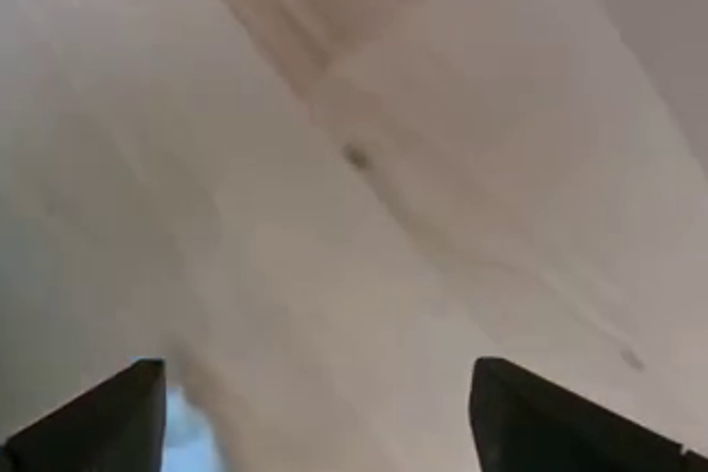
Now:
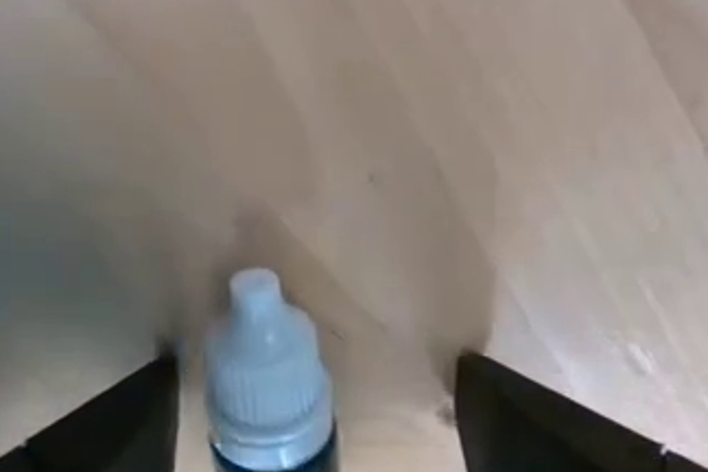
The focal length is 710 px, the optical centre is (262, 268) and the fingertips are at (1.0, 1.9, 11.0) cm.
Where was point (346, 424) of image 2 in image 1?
out of view
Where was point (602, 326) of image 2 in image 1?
[422, 430]
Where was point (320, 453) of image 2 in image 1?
out of view
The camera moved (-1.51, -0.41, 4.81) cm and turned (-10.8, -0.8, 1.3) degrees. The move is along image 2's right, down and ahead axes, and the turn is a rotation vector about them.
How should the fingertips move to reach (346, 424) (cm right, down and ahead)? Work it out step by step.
Same point in image 1: out of view, so can't triangulate
Depth by eye ≈ 11.6 cm
Right of the camera = (x − centre x) × depth / focal length = (346 − 262) × 11.6 / 710 = 1.4 cm
Down from the camera = (y − centre y) × depth / focal length = (424 − 268) × 11.6 / 710 = 2.5 cm
From the fingertips = (right, down, depth) − fingertips = (1.4, 2.5, 11.6) − (1.0, 1.9, 11.0) = (0.4, 0.6, 0.6) cm
Between the fingers? yes
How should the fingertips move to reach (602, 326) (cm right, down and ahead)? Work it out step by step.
Same point in image 1: (422, 430)
Lens distortion: small
Corrected for the turn = (422, 430) rotated by (10.8, 0.8, -1.3) degrees = (431, 290)
Parallax in x = 431 − 602 = -171 px
Pixels from centre = 431 − 262 = 169 px
Depth = (focal length × move right − pixels from centre × move ahead) / parallax = (710 × (-1.51) − 169 × 4.81) / (-171) = (-1072.1 − 812.89) / (-171) = -1884.99 / (-171) = 11.0 cm
Right of the camera = (x − centre x) × depth / focal length = (602 − 262) × 11.0 / 710 = 5.3 cm
Down from the camera = (y − centre y) × depth / focal length = (326 − 268) × 11.0 / 710 = 0.9 cm
From the fingertips = (right, down, depth) − fingertips = (5.3, 0.9, 11.0) − (1.0, 1.9, 11.0) = (4.3, -1.0, 0.0) cm
Between the fingers? maybe
